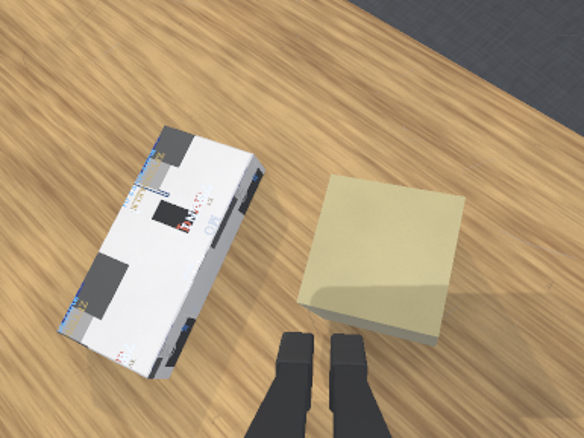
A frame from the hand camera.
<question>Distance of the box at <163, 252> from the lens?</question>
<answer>23.9 cm</answer>
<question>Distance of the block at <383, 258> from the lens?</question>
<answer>18.1 cm</answer>
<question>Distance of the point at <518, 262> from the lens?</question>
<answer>21.7 cm</answer>
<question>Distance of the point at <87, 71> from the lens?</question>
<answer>31.4 cm</answer>
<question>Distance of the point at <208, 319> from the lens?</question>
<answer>24.6 cm</answer>
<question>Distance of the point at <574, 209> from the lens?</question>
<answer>21.8 cm</answer>
